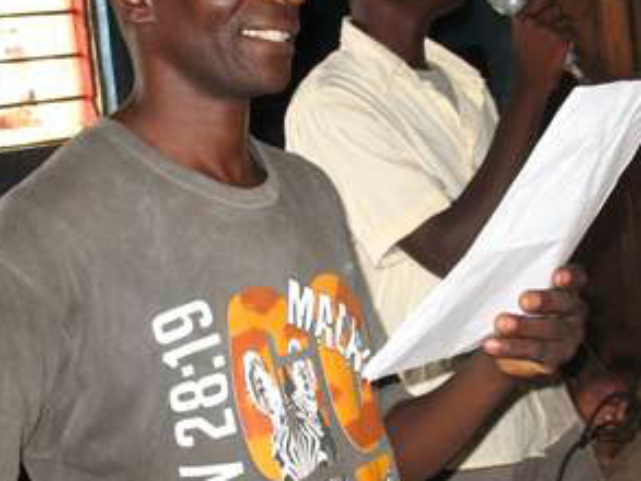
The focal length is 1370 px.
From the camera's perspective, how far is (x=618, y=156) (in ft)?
4.66

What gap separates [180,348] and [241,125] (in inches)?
10.2

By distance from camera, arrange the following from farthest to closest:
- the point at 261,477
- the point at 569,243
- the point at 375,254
the point at 375,254
the point at 569,243
the point at 261,477

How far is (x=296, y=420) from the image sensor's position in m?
1.18

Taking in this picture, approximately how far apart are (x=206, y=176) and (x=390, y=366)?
0.25 metres

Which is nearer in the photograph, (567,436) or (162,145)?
(162,145)

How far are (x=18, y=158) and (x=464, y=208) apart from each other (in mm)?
3605

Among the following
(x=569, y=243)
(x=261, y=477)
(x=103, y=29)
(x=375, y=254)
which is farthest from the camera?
(x=103, y=29)

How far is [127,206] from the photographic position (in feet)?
3.76

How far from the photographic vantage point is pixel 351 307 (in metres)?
1.31

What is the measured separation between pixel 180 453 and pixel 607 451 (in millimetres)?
1206

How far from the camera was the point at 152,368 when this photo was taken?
1.11 m

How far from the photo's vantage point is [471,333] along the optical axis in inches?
52.6

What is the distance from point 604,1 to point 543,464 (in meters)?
4.12

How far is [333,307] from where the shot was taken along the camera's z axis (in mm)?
1268

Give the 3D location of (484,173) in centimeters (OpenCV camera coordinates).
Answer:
(22, -9, 187)

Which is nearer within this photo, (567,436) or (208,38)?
(208,38)

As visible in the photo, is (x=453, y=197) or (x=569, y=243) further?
(x=453, y=197)

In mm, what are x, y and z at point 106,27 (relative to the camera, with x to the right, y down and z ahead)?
(-861, -856, 5498)

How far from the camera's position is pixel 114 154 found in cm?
118

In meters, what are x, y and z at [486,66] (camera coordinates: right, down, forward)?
(0.75, -0.79, 6.21)

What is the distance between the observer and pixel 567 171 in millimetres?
1360

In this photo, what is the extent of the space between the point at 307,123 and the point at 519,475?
0.60 m
